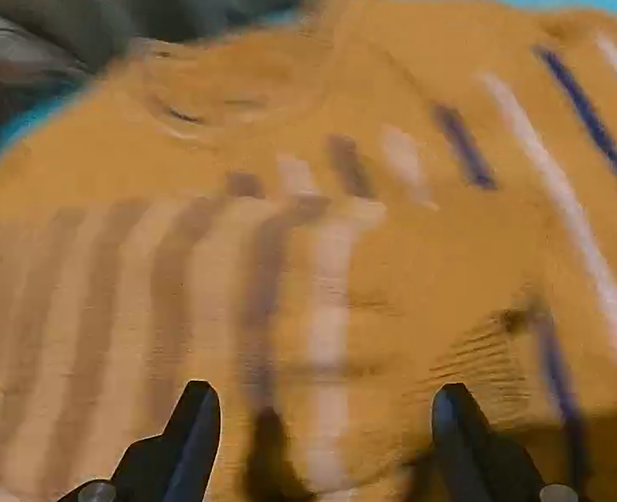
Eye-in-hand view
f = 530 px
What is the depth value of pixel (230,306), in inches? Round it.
I'd estimate 6 inches.
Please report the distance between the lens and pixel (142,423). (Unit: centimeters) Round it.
Around 16 centimeters.
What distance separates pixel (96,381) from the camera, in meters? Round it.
Roughly 0.18 meters from the viewpoint.
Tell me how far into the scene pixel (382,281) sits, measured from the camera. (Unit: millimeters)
Close to 143 millimeters.
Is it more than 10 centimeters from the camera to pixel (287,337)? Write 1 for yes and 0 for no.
1
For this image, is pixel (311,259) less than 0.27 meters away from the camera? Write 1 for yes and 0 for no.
1
